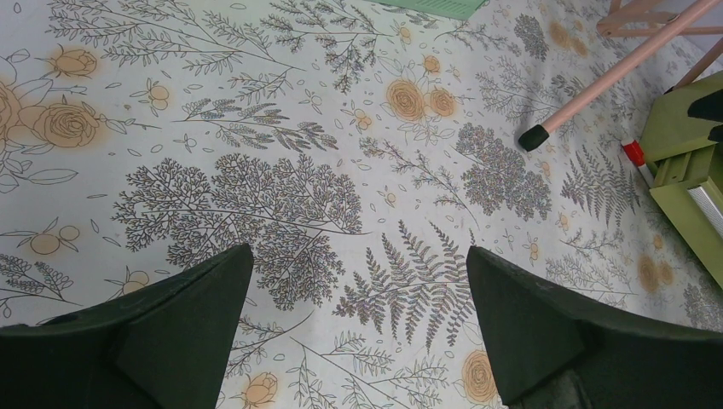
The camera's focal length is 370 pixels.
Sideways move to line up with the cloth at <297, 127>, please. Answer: left by 4.6 cm
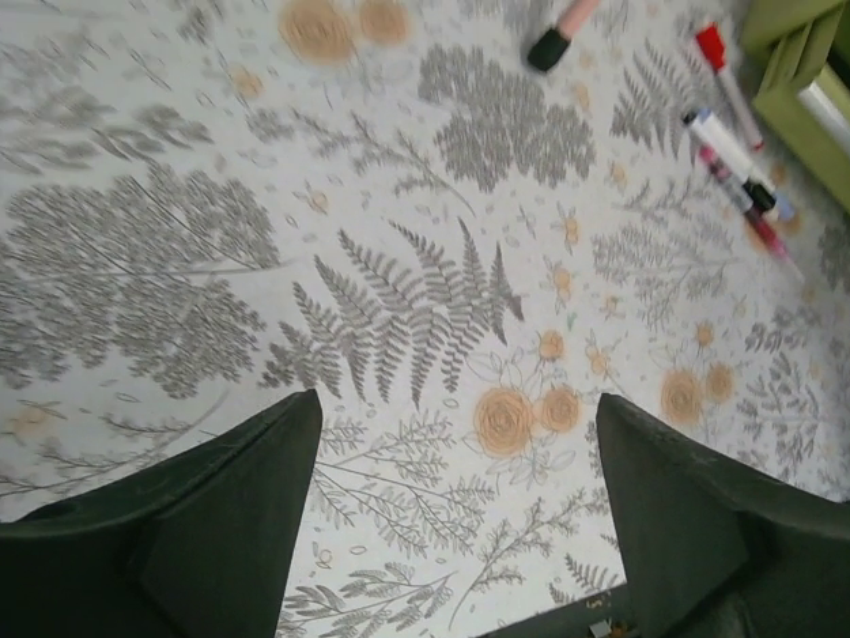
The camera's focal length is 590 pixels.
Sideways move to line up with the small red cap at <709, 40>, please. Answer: right by 19.2 cm
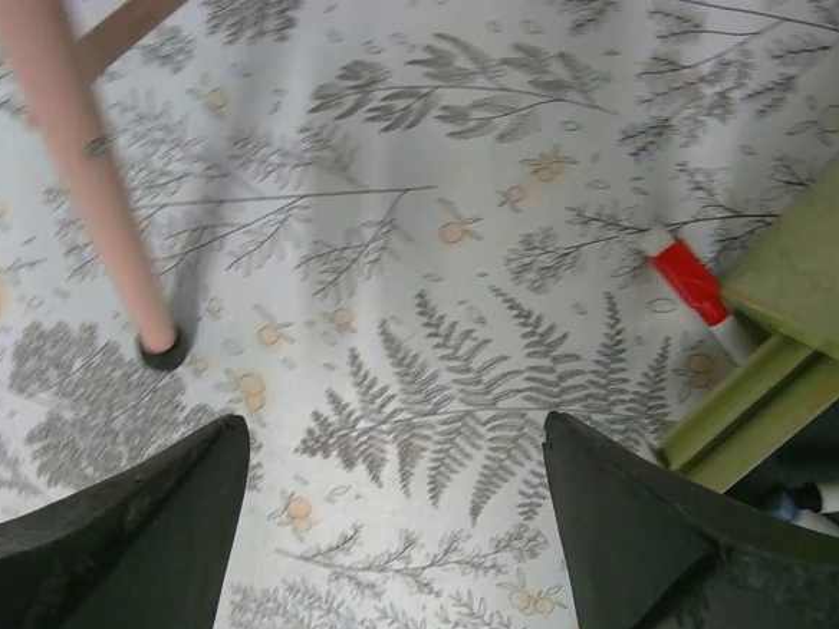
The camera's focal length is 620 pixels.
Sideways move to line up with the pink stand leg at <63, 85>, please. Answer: left by 5.8 cm
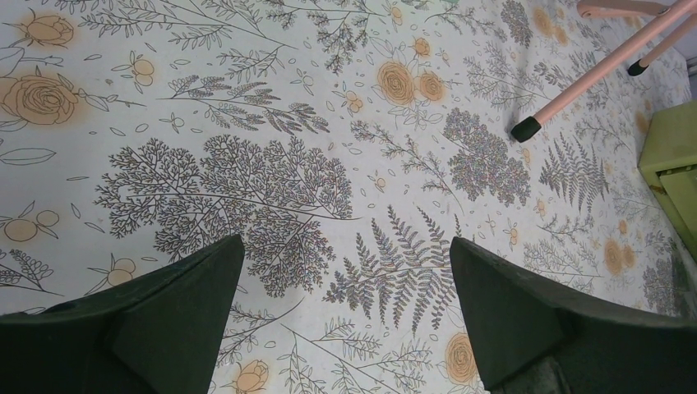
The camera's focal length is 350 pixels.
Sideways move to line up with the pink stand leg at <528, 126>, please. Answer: right by 18.6 cm
